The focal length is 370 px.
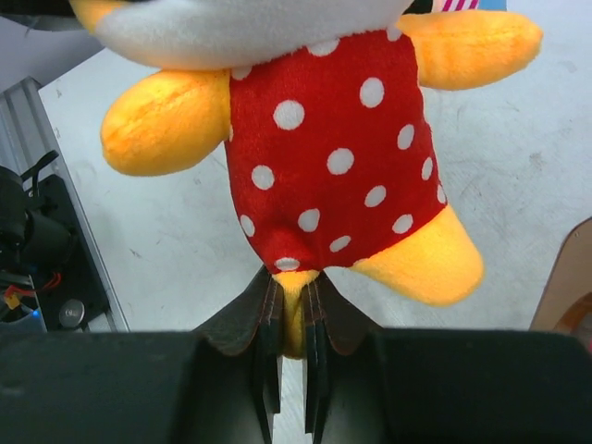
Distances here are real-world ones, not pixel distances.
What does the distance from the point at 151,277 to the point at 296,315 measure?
1.038ft

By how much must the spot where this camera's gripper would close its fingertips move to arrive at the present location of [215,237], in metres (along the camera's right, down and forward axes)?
(-0.082, -0.001, 0.244)

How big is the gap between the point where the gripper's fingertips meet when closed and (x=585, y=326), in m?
0.24

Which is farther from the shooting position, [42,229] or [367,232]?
[42,229]

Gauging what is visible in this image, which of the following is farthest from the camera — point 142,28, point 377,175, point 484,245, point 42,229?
point 42,229

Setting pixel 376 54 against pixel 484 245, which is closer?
pixel 376 54

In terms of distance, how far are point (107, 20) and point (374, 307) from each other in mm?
305

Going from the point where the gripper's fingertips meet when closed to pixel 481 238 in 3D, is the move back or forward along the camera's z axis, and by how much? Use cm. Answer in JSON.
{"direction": "forward", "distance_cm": 19.2}

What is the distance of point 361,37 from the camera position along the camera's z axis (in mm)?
100

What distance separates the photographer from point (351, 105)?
10.5 centimetres

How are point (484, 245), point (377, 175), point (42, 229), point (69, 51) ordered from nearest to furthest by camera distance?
point (377, 175)
point (484, 245)
point (42, 229)
point (69, 51)

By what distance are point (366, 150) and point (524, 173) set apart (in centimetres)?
31.7

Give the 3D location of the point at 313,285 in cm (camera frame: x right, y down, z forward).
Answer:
(0.6, 2.0, 11.3)

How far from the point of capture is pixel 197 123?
0.10 m

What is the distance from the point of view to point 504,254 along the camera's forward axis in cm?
33.3

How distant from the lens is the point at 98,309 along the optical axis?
38.2cm

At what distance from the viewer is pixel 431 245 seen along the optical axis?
0.13m

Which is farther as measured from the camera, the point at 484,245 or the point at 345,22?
the point at 484,245

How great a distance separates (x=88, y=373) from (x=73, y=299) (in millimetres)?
428

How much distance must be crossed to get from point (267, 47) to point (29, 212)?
1.245 ft

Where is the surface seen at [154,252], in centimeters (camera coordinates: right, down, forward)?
(-15.3, 3.5, 40.0)

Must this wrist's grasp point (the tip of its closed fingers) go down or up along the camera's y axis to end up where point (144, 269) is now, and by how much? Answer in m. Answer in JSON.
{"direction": "down", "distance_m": 0.035}

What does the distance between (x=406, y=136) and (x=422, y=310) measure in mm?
253

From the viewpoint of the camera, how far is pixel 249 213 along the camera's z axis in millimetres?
120

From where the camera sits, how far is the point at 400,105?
0.364 feet

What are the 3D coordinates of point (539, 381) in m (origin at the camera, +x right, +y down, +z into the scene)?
(0.021, 0.014, 0.030)

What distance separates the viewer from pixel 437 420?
0.03 metres
